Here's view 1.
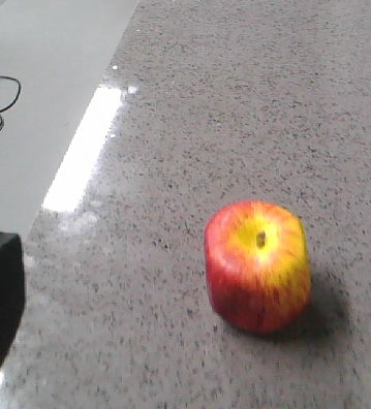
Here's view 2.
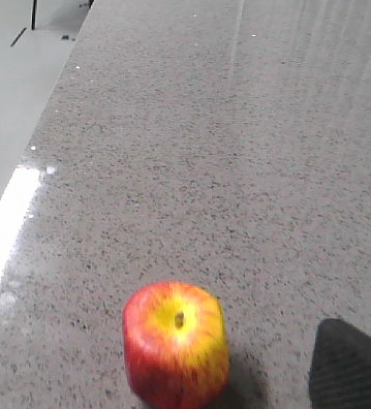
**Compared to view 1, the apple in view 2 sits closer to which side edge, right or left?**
left

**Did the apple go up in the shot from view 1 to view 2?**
no

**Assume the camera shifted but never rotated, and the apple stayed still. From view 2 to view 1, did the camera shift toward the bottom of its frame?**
yes

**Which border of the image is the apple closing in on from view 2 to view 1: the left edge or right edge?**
right edge

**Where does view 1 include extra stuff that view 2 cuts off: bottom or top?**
bottom

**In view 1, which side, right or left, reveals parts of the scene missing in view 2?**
left

